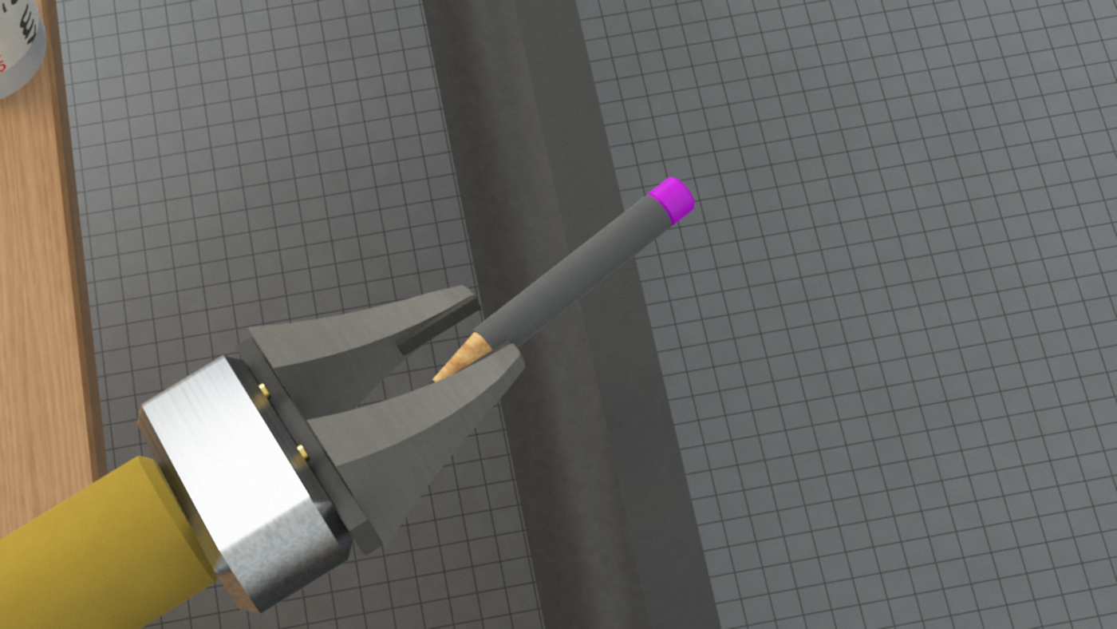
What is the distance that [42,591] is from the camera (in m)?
0.64

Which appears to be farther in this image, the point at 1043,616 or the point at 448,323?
the point at 1043,616

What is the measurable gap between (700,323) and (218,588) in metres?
0.35

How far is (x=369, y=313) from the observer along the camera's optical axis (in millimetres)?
698

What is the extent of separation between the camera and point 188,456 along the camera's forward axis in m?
0.67

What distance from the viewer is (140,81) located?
5.352 ft

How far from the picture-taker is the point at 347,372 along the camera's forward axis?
2.255ft

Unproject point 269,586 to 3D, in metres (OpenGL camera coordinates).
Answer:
(-0.077, -0.072, -0.638)

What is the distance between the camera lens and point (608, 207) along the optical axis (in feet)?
2.49

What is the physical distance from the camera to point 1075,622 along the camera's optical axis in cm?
143.9

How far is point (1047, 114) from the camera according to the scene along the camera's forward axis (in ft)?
5.26

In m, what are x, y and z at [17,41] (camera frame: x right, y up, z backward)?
(-0.200, 0.101, -0.889)

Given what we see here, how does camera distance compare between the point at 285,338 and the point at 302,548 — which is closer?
the point at 302,548

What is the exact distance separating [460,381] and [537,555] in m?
0.72

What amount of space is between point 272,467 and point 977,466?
903mm

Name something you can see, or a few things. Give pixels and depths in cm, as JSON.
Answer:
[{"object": "marker", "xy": [577, 273], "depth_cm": 67.9}]

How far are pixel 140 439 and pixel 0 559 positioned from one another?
2.836 ft

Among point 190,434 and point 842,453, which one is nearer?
point 190,434
